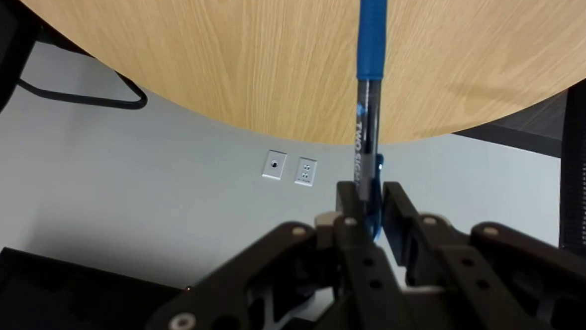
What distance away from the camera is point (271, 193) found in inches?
59.06

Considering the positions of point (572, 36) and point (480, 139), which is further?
point (480, 139)

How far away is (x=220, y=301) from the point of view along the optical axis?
0.089m

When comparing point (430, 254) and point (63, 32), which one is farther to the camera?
point (63, 32)

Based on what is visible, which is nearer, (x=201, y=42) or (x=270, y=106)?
(x=201, y=42)

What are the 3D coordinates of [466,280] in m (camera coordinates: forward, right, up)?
(0.090, 0.043, -0.029)

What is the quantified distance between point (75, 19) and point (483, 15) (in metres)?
0.635

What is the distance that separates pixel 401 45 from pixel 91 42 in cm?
55.3

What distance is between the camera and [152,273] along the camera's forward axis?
4.363 feet

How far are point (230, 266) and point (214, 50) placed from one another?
0.569 meters

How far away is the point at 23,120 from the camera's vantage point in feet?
5.032

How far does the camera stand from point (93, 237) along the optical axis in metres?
1.368

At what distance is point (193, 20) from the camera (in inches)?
22.25

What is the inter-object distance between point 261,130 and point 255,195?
2.312ft

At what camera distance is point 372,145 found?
0.150 metres

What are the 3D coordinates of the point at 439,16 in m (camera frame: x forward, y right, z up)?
(0.453, 0.184, 0.186)

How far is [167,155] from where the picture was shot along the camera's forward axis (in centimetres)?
152.4

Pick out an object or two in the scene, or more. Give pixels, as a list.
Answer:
- pen [371, 41]
